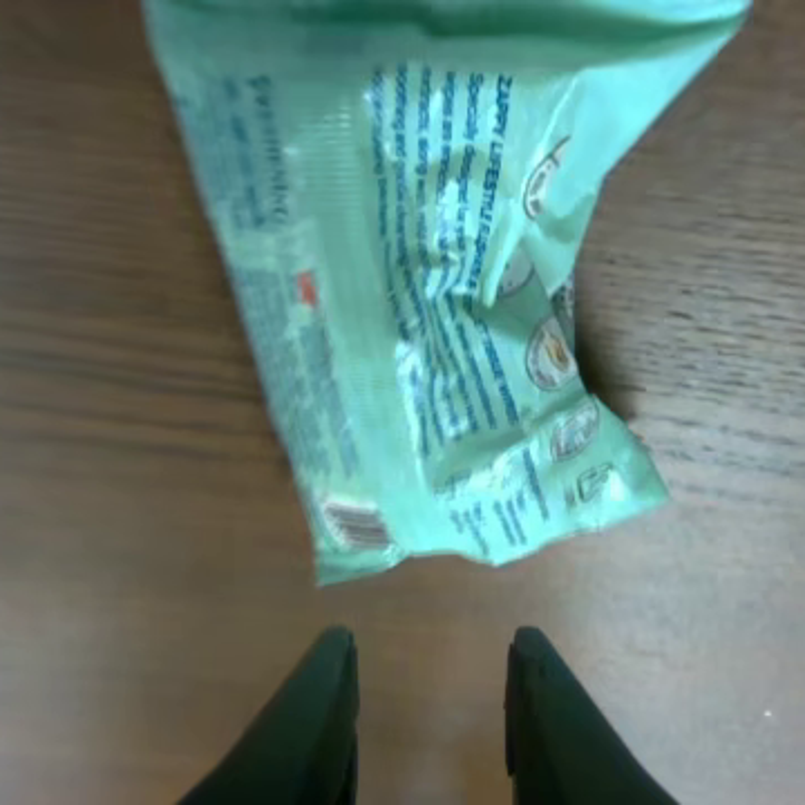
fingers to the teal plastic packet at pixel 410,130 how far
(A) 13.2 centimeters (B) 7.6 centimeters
B
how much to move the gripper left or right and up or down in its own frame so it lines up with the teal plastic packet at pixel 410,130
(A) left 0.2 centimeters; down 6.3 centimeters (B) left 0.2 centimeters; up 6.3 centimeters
B
